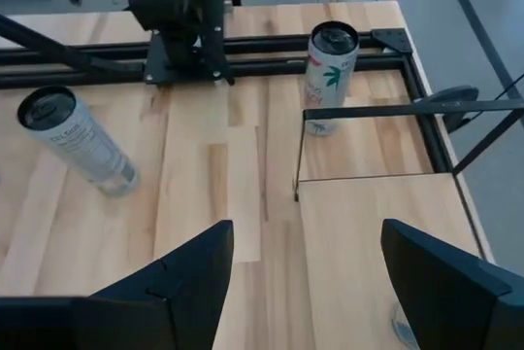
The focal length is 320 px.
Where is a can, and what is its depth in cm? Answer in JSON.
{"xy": [54, 116], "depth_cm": 30.2}
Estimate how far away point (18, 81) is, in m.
0.508
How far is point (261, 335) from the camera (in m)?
0.355
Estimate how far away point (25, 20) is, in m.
0.590
